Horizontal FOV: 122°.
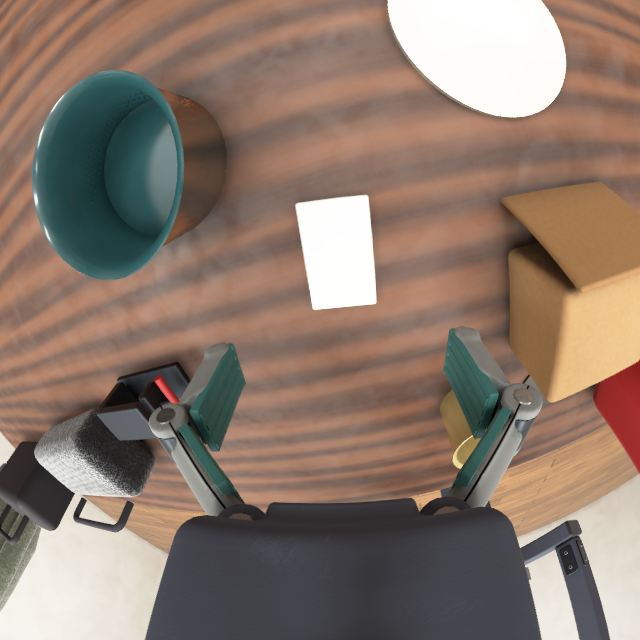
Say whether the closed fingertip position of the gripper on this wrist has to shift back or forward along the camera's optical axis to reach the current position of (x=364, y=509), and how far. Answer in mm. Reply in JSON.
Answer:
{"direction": "back", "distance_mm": 82}

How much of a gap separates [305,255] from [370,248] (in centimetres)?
5.6

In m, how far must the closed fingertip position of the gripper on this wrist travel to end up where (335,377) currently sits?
0.197

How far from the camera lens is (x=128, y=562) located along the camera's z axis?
2.878 meters

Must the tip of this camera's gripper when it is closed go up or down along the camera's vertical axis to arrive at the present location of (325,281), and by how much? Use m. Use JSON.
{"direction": "up", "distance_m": 0.051}

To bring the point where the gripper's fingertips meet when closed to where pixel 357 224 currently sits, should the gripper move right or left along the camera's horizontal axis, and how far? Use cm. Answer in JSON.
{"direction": "right", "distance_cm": 2.1}

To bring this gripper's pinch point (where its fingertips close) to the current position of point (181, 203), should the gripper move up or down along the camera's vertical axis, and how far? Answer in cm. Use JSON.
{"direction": "up", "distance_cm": 8.9}

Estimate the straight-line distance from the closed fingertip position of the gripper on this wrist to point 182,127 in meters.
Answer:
0.162

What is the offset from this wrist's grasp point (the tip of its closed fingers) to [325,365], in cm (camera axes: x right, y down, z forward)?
(-0.4, 3.2, 18.4)

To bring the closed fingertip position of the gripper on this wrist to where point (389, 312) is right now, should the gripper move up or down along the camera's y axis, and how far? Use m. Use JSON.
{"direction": "up", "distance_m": 0.024}

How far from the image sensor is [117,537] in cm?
295.9

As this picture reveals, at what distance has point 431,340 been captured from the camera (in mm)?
298

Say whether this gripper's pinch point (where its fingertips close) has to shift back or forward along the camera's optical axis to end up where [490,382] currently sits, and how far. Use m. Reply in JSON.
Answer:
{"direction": "back", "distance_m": 0.044}

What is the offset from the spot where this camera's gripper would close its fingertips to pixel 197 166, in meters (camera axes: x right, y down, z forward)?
(-0.089, -0.116, 0.031)

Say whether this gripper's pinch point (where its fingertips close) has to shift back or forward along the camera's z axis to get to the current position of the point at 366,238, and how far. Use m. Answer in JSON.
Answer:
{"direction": "forward", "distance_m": 0.109}

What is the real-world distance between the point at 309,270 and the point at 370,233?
0.062 m

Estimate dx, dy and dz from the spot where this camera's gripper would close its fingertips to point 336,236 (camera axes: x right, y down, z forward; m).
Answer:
(0.004, -0.087, 0.110)

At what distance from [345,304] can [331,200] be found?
0.095 metres

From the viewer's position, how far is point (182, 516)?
2.433 meters

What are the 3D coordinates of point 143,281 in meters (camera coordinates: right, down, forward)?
(-0.186, -0.041, 0.278)
